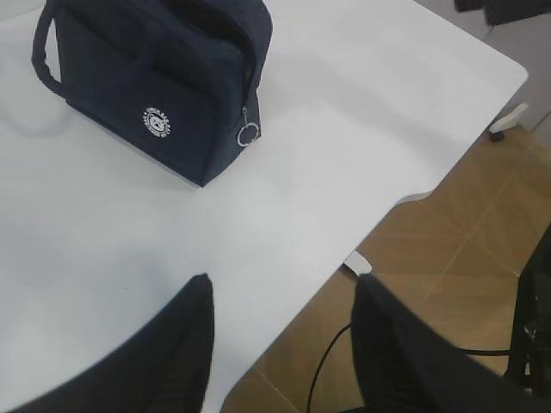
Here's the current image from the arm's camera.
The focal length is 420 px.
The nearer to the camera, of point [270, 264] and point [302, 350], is point [270, 264].
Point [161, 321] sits 9 centimeters from the camera.
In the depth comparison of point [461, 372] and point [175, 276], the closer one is point [461, 372].
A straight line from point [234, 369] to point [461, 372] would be 35 centimeters long.
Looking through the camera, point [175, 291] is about 42 centimeters away.
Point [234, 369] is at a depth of 39 centimeters.
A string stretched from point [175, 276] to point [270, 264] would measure 10 centimeters.
